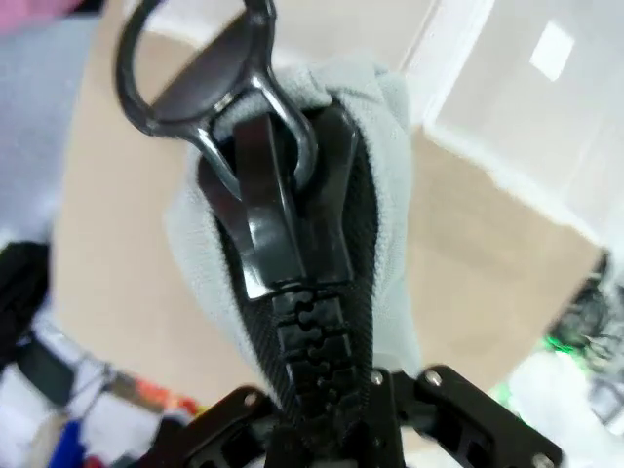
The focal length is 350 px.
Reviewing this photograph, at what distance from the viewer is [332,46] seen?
25.3cm

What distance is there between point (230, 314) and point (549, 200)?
25.9 cm

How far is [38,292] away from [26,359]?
0.332 metres

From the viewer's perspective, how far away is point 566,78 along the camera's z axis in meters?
0.251

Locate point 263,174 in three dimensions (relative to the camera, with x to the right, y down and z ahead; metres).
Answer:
(-0.009, -0.012, 0.064)

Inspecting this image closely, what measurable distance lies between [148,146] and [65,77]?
1.262 metres

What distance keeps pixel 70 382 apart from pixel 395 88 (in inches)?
66.18

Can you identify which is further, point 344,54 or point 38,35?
point 38,35

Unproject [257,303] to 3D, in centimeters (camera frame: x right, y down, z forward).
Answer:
(-1.1, 1.3, 7.0)

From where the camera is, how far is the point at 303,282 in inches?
2.62

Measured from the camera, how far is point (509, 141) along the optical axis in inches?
11.08

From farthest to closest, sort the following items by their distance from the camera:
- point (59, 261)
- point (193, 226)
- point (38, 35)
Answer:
point (38, 35) > point (59, 261) > point (193, 226)

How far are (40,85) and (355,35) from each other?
4.918 ft

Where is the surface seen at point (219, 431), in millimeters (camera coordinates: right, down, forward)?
(-26, 53, 85)

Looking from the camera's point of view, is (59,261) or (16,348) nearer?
(59,261)

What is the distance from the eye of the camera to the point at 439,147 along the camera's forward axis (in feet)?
0.950

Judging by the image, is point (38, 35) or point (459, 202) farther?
point (38, 35)

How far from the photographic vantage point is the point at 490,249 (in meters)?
0.332

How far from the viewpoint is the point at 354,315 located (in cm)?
7.1

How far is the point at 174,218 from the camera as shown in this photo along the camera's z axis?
3.12 inches

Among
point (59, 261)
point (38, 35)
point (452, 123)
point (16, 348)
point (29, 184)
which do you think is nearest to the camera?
point (452, 123)

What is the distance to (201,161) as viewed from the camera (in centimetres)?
7.2

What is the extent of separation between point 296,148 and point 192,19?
0.835 feet
